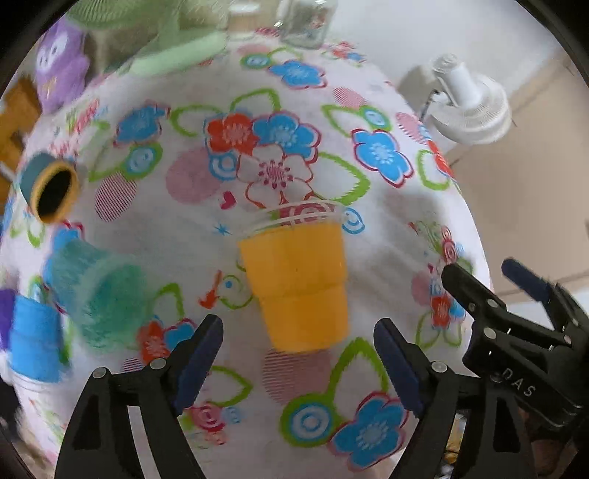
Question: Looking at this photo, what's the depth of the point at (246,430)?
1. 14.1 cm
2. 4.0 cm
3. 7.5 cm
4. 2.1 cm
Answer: 1

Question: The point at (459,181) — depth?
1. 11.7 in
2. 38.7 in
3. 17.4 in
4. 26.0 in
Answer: 2

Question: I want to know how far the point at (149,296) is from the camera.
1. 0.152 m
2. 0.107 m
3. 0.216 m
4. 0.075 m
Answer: 1

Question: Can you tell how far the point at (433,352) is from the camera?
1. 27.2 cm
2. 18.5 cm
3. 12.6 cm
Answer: 2

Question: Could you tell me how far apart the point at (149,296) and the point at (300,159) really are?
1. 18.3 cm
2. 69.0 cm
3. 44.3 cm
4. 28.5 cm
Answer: 1

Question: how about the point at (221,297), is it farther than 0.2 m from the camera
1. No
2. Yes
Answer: 1

